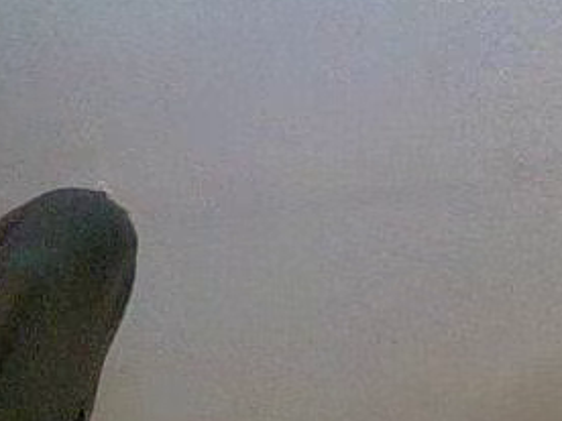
Estimate the true distance between the spot at pixel (x=357, y=328) and the spot at pixel (x=233, y=358). [inches] Format: JSON -> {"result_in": 2.8}
Estimate the true distance between the spot at pixel (x=426, y=230) and the spot at pixel (x=3, y=371). [inches] Format: JSON -> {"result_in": 15.6}
Estimate the true distance between the spot at pixel (x=292, y=232) and the spot at pixel (x=434, y=57). [inches] Format: JSON -> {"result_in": 4.5}
Which object, the spot at pixel (x=357, y=328) or the spot at pixel (x=3, y=371), has more distance to the camera? Format: JSON -> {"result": "spot at pixel (x=357, y=328)"}
the spot at pixel (x=426, y=230) further from lens than the spot at pixel (x=178, y=78)
Format: JSON -> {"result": true}
Tell me the distance from the camera to the spot at pixel (x=233, y=358). [inches] Format: JSON -> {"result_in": 18.1}
Less than 7 inches from the camera: is that where the spot at pixel (x=434, y=57) is? Format: JSON -> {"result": false}
Tell me the distance from the camera to the spot at pixel (x=292, y=232). [inches] Format: JSON -> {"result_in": 17.0}
